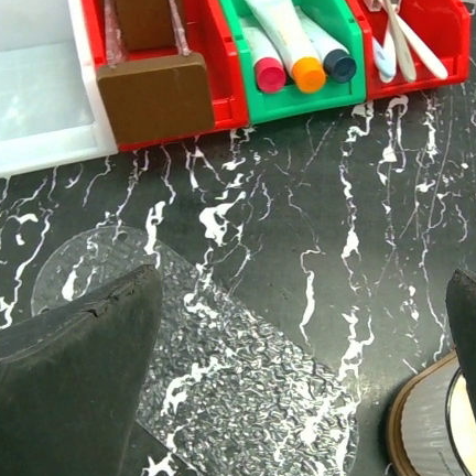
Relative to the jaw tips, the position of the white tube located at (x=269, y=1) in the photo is higher.
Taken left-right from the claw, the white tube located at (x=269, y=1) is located 4.1 centimeters to the left.
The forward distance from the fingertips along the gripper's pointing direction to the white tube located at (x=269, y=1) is 41.0 centimeters.
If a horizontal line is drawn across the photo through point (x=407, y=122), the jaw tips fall below it.
